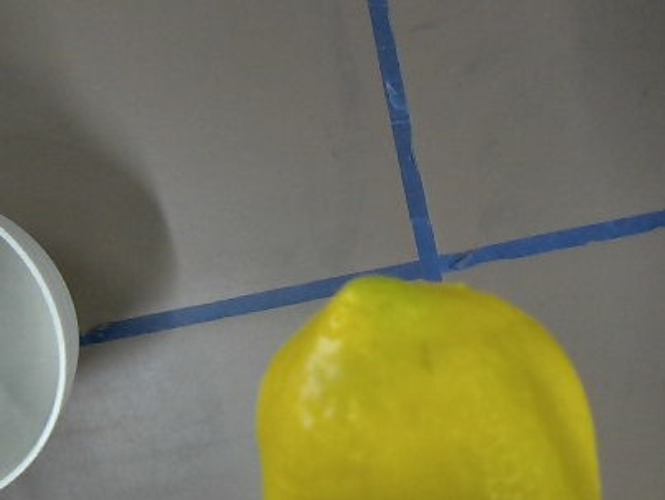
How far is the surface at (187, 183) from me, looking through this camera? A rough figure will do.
40 cm.
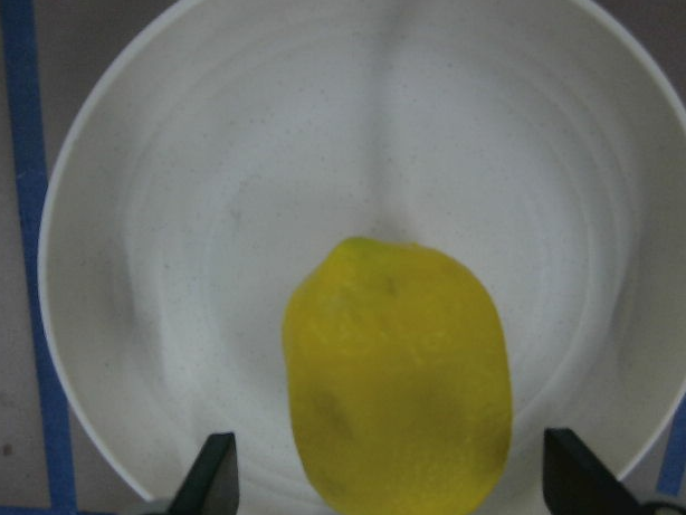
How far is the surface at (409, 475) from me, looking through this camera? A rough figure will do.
12 cm.
